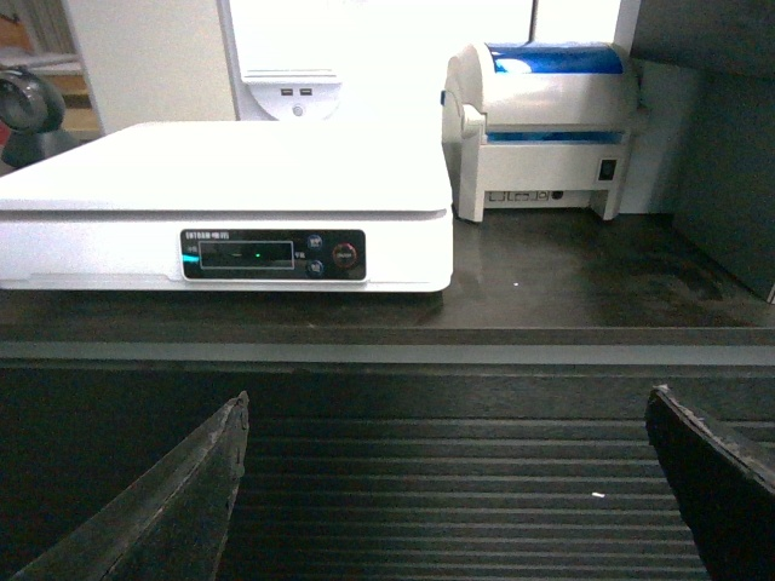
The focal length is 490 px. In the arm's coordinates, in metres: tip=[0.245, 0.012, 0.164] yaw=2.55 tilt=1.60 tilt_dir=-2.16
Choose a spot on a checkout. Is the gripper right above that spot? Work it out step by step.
Checkout: at (569, 292)
Where the gripper would land: below the image
Offset right in the image ≈ 0.131 m
Offset up in the image ≈ 0.277 m
Image right, in the arm's axes = (cos(yaw), sin(yaw)) = (cos(2.55), sin(2.55)) = (-0.830, 0.558)
Image up, in the arm's axes = (-sin(yaw), cos(yaw)) = (-0.558, -0.830)
Move = offset right × image right + offset up × image up = 0.131 × (-0.830, 0.558) + 0.277 × (-0.558, -0.830) = (-0.263, -0.157) m
New position = tip + move = (0.245, 0.012) + (-0.263, -0.157) = (-0.018, -0.145) m
Distance to move = √((-0.263)² + (-0.157)²) = 0.306 m
Lined up (within 0.02 m)? 0.306 ≥ 0.02, so no
